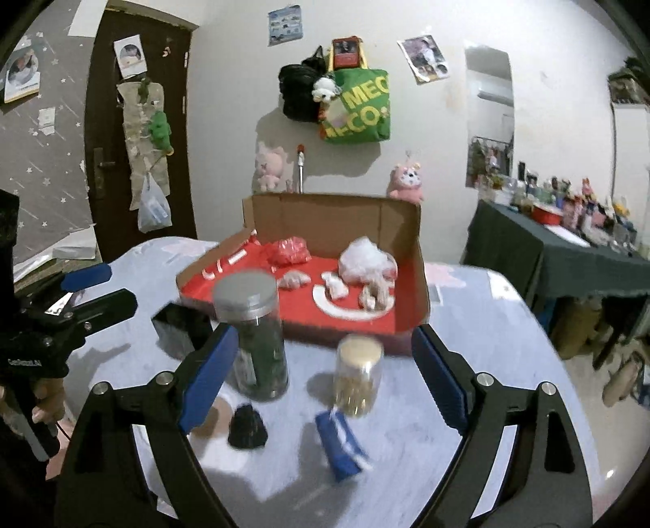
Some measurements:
lens-to-grey lid near 246,291 distance - 7.5 inches
measured depth of the wall near 358,106 - 37.5 inches
the tan lid near 360,351-the spot at 289,138 closer to camera - The tan lid near 360,351
distance from camera to the blue cloth near 341,445 - 6.7 inches
farther of the spot at 120,325 and the spot at 260,163 - The spot at 260,163
the spot at 204,62 depth (from camera) - 44.4 inches
d(the blue cloth near 341,445, the tan lid near 360,351) - 3.5 inches
the spot at 198,177 depth value - 56.8 inches
